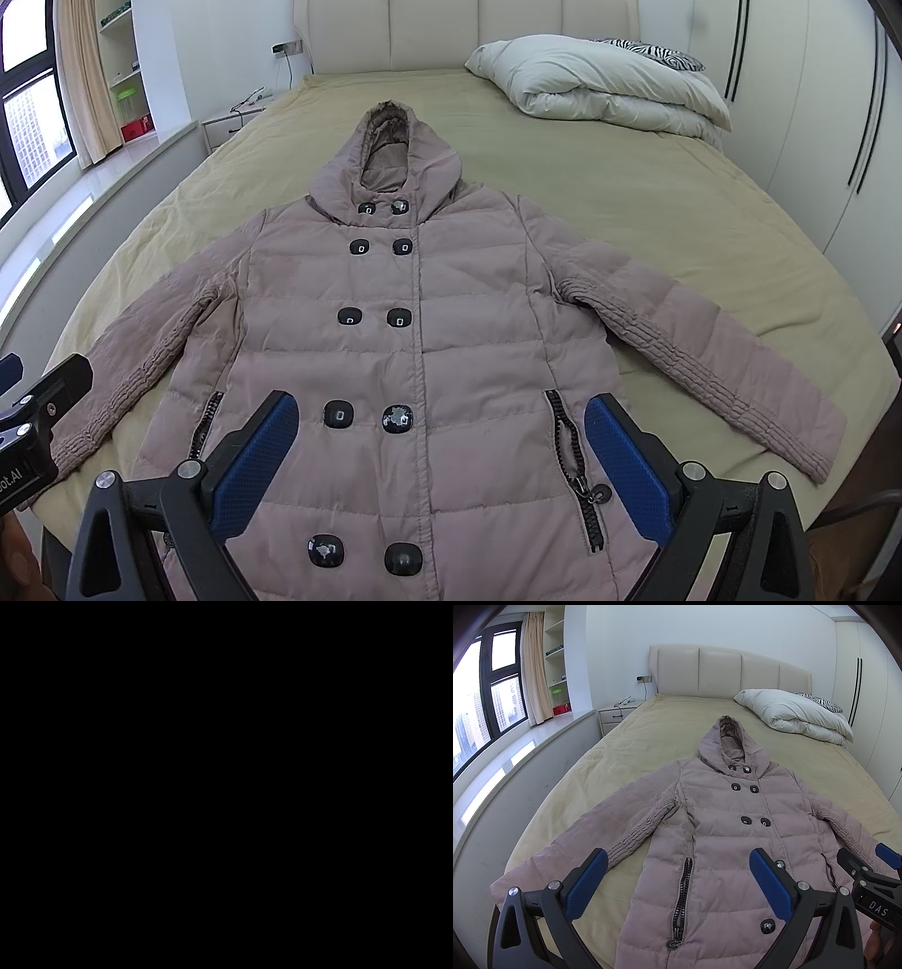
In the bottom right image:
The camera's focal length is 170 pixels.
The surface at (x=677, y=659) sits 57 inches from the camera.
The surface at (x=668, y=915) sits 9 inches from the camera.
The surface at (x=592, y=722) sits 69 inches from the camera.
The surface at (x=585, y=851) sits 11 inches from the camera.
The surface at (x=537, y=760) sits 42 inches from the camera.
